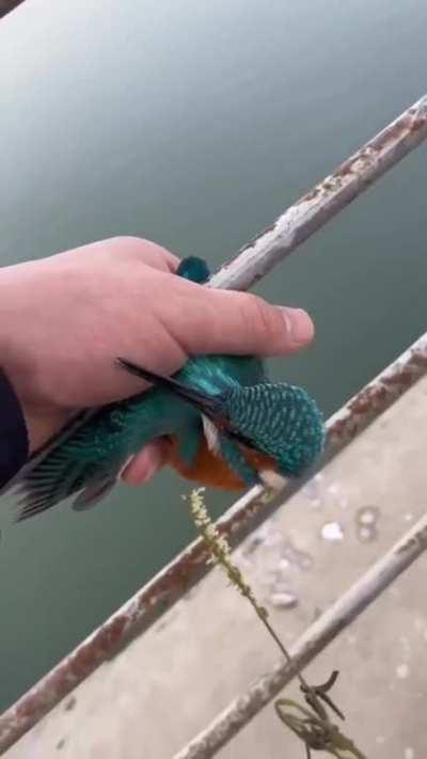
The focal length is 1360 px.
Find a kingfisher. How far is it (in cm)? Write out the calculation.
Position in the image: (190, 425)
Endpoints: (26, 470), (312, 399)
Apparent size = √((312 − 26)² + (470 − 399)²) = 295 px
Actual size ≈ 11.5 cm
Distance from the camera = focal length × actual size / apparent size = 1360 × 11.5 / 295 = 53.0 cm
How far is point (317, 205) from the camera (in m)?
0.553
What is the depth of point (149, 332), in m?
0.525
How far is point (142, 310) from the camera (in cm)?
52.8
